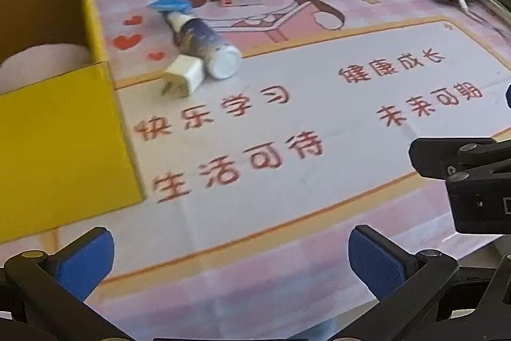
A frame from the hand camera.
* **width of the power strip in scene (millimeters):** Power strip not found.
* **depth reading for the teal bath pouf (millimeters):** Can't see any teal bath pouf.
* **grip width for the white plug adapter (millimeters):** 36
